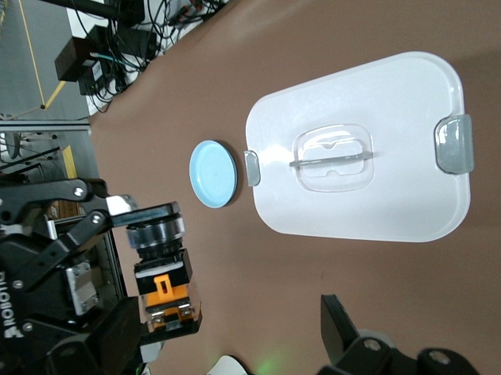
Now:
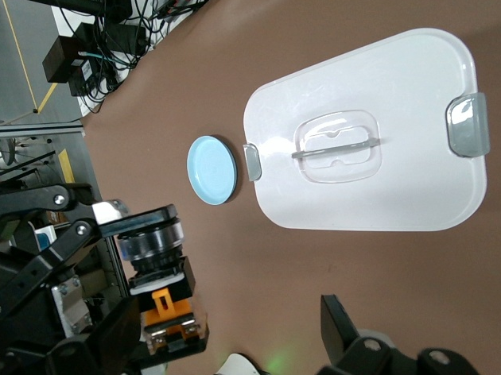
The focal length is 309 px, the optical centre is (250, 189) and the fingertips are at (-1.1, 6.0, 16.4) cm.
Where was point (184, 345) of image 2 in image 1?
[179, 325]
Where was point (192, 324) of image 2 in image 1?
[187, 307]
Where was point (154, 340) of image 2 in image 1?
[154, 320]
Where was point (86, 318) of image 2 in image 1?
[93, 299]
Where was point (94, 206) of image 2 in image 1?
[107, 199]
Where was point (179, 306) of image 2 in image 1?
[177, 290]
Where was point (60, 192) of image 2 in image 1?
[79, 185]
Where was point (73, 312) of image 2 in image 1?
[83, 292]
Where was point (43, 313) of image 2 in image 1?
[57, 290]
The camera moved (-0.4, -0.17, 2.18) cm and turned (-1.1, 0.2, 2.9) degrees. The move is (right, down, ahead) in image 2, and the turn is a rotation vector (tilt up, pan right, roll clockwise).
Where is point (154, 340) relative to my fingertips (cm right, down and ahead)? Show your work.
Same point in image 1: (154, 320)
Lens distortion: small
Corrected for the turn = (154, 320) rotated by (1.1, -0.2, -2.9) degrees = (160, 318)
Shift in y = 318 - 340 = -22 px
Pixels from centre = 318 - 189 = 129 px
Depth = (focal length * move down - pixels from centre * move ahead) / shift = (309 * (-0.17) - 129 * 2.18) / (-22) = (-52.53 - 281.22) / (-22) = -333.75 / (-22) = 15.2 cm
Right of the camera = (x - centre x) * depth / focal length = (154 - 250) * 15.2 / 309 = -4.7 cm
Down from the camera = (y - centre y) * depth / focal length = (340 - 189) * 15.2 / 309 = 7.4 cm
From the fingertips = (right, down, depth) - fingertips = (-4.7, 7.4, 15.2) - (-1.1, 6.0, 16.4) = (-3.6, 1.4, -1.2) cm
Would closing now pinch that exact spot? maybe
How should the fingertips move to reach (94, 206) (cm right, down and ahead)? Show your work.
Same point in image 1: (107, 199)
Lens distortion: small
Corrected for the turn = (107, 199) rotated by (1.1, -0.2, -2.9) degrees = (106, 200)
Shift in x = 106 - 94 = 12 px
Pixels from centre = 106 - 250 = -144 px
Depth = (focal length * move right - pixels from centre * move ahead) / shift = (309 * (-0.4) - (-144) * 2.18) / 12 = (-123.6 - (-313.92)) / 12 = 190.32 / 12 = 15.9 cm
Right of the camera = (x - centre x) * depth / focal length = (94 - 250) * 15.9 / 309 = -8.0 cm
Down from the camera = (y - centre y) * depth / focal length = (206 - 189) * 15.9 / 309 = 0.9 cm
From the fingertips = (right, down, depth) - fingertips = (-8.0, 0.9, 15.9) - (-1.1, 6.0, 16.4) = (-6.9, -5.1, -0.5) cm
Would closing now pinch that exact spot? no
